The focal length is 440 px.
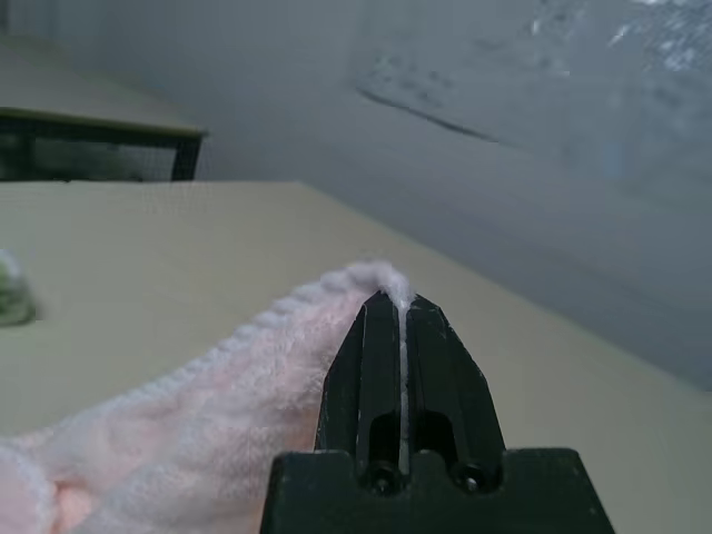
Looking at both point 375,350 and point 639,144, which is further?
point 639,144

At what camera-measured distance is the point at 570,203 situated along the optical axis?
1189 mm

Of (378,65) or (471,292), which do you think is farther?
(378,65)

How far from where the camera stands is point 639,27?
3.550 feet

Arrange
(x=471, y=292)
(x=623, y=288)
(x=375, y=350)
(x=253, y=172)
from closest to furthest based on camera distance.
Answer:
(x=375, y=350), (x=471, y=292), (x=623, y=288), (x=253, y=172)

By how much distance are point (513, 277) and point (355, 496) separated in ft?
4.28

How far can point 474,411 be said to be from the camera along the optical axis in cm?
8.2

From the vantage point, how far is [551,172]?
3.958 feet

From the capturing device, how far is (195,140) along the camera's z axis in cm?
141.9

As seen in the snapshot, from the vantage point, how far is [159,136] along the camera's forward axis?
129.7 cm

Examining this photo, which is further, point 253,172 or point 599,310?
point 253,172

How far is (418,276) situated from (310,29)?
1.14m

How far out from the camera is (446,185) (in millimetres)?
1348

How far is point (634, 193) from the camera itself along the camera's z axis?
1.12 m

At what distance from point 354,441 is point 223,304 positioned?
0.47m

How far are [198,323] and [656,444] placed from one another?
1.914 ft

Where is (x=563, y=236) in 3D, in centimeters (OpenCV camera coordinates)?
(58.5, -8.5, 120.5)

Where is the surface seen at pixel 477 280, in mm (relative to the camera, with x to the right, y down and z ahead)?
(267, 28, 922)

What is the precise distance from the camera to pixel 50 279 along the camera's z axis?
45.5cm

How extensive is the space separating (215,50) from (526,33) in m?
1.20

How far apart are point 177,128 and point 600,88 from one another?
1.19 meters

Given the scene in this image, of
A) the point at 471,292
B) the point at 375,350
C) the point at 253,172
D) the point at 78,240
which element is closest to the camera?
the point at 375,350

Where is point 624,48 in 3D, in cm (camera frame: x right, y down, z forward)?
(69.2, -55.3, 110.1)
